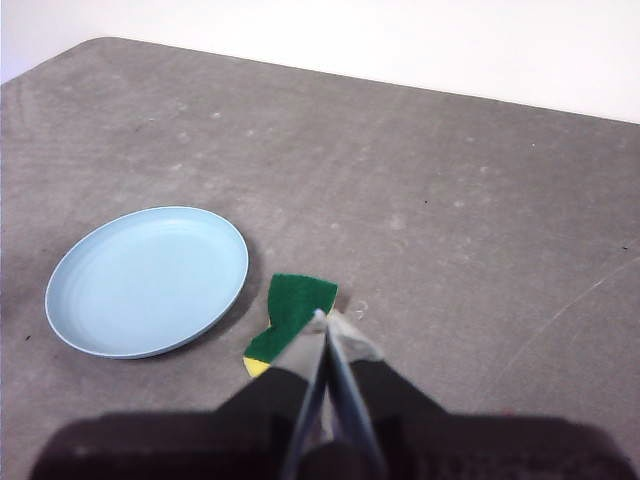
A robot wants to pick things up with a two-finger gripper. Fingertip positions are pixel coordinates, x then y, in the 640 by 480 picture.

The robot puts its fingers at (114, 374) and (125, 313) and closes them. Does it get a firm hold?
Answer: Yes

